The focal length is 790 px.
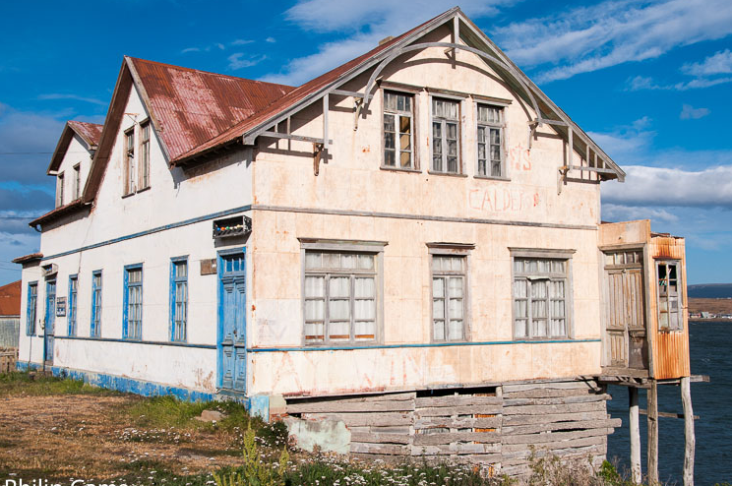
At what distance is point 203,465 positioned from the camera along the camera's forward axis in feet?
36.1

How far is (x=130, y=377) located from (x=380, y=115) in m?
8.96

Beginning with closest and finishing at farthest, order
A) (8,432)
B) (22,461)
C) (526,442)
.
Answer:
(22,461) → (8,432) → (526,442)

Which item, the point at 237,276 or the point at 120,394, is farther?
the point at 120,394

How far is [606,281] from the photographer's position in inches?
720

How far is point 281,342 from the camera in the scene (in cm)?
1435

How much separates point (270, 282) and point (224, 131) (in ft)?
16.0

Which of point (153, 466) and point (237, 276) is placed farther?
point (237, 276)

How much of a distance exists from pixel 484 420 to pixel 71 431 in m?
7.73

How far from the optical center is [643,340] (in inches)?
684

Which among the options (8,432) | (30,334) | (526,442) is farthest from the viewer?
(30,334)

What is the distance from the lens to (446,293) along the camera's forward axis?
16.5 m

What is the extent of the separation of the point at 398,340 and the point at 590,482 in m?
4.41

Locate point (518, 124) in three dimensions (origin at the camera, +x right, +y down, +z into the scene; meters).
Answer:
(3.42, -2.66, 17.76)

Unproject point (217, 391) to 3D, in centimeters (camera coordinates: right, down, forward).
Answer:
(-283, 283, 1523)

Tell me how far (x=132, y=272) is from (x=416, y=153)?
26.5 feet

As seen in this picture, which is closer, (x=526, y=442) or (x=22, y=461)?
(x=22, y=461)

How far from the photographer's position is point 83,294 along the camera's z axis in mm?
22701

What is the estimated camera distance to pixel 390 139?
16.1m

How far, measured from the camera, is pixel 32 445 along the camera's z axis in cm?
1212

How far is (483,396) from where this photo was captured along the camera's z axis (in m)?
16.1

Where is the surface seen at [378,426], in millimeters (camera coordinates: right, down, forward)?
(226, 3358, 14525)

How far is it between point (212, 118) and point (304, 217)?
16.8 ft
